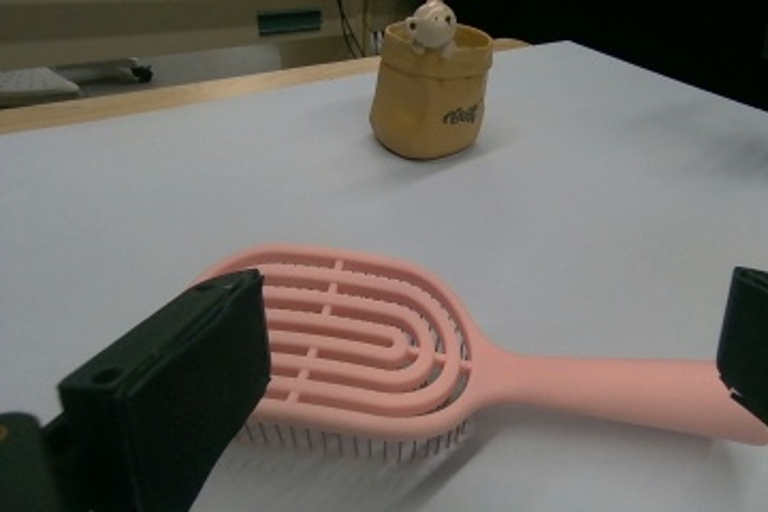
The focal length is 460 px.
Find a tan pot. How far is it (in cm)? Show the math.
Position in the image: (425, 116)
Edges: (419, 159), (437, 49)
Size in the image = √((437 - 419)² + (159 - 49)²) = 111 px
Physical size ≈ 7.3 cm
Depth = focal length · physical size / size in the image = 460 · 7.3 / 111 = 30.3 cm
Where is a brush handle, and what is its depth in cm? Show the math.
Position in the image: (658, 393)
Edges: (621, 422), (631, 359)
Size in the image = √((631 - 621)² + (422 - 359)²) = 64 px
Physical size ≈ 2.3 cm
Depth = focal length · physical size / size in the image = 460 · 2.3 / 64 = 16.5 cm
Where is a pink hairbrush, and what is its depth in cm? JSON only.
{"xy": [389, 368], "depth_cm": 16.1}
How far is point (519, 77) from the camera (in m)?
0.520
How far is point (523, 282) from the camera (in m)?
0.246
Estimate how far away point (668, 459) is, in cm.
17.6
